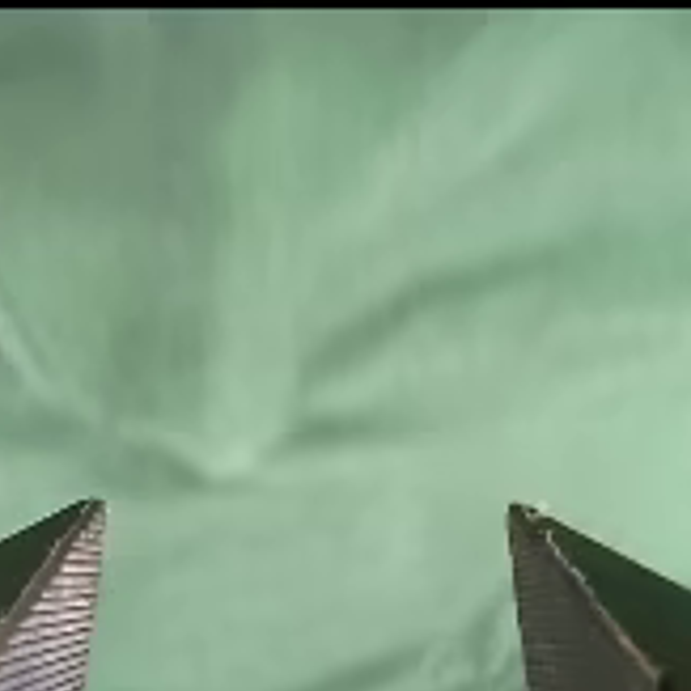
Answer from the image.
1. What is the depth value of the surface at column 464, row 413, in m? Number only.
0.264
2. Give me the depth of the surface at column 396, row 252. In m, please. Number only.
0.223
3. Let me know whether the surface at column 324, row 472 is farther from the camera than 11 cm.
Yes.
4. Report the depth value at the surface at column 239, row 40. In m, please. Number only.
0.180
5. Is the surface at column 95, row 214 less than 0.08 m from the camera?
No.
